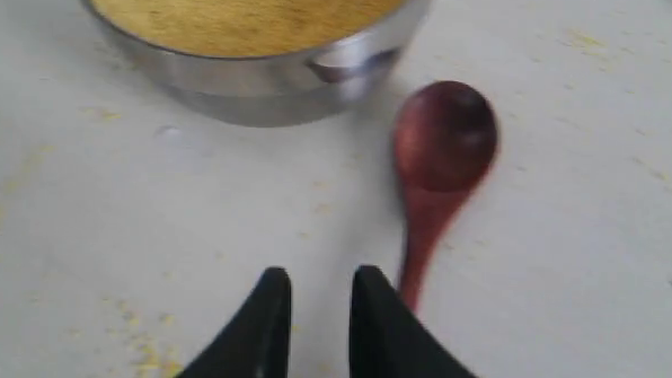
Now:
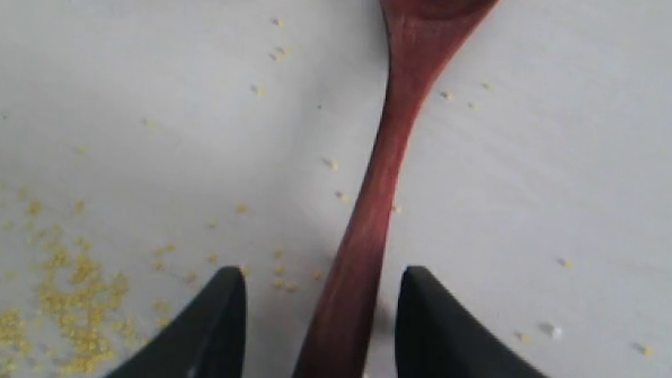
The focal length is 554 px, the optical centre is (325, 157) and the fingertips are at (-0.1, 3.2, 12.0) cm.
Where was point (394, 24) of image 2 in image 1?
[407, 191]
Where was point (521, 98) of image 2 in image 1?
[508, 254]
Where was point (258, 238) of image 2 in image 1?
[307, 354]
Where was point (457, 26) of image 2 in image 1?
[455, 196]
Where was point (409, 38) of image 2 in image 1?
[420, 203]
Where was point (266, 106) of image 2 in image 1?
[312, 248]
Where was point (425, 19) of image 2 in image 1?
[431, 190]
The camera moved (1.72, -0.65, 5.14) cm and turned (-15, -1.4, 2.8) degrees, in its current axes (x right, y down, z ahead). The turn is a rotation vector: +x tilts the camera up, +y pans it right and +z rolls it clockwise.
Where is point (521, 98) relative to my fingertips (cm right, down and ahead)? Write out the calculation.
Same point in image 1: (508, 254)
Lens distortion: small
With the camera's turn undone = (508, 254) rotated by (15, 1.4, -2.8) degrees = (522, 99)
Disparity in x = 522 - 521 = 1 px, too small to triangulate
Depth by eye ≈ 15.4 cm
Right of the camera = (x - centre x) · depth / focal length = (521 - 325) · 15.4 / 554 = 5.4 cm
Down from the camera = (y - centre y) · depth / focal length = (98 - 157) · 15.4 / 554 = -1.6 cm
From the fingertips = (right, down, depth) - fingertips = (5.4, -1.6, 15.4) - (-0.1, 3.2, 12.0) = (5.5, -4.8, 3.4) cm
Would closing now pinch that exact spot? no
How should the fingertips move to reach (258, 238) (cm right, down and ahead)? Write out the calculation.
Same point in image 1: (307, 354)
Lens distortion: small
With the camera's turn undone = (307, 354) rotated by (15, 1.4, -2.8) degrees = (327, 202)
Disparity in x = 327 - 258 = 69 px
Pixels from centre = 327 - 325 = 2 px
Depth = (focal length · move right - pixels from centre · move ahead) / disparity = (554 · 1.72 - 2 · 5.14) / 69 = (952.88 - 10.28) / 69 = 942.6 / 69 = 13.7 cm
Right of the camera = (x - centre x) · depth / focal length = (258 - 325) · 13.7 / 554 = -1.7 cm
Down from the camera = (y - centre y) · depth / focal length = (238 - 157) · 13.7 / 554 = 2.0 cm
From the fingertips = (right, down, depth) - fingertips = (-1.7, 2.0, 13.7) - (-0.1, 3.2, 12.0) = (-1.6, -1.2, 1.7) cm
Would closing now pinch that exact spot? no
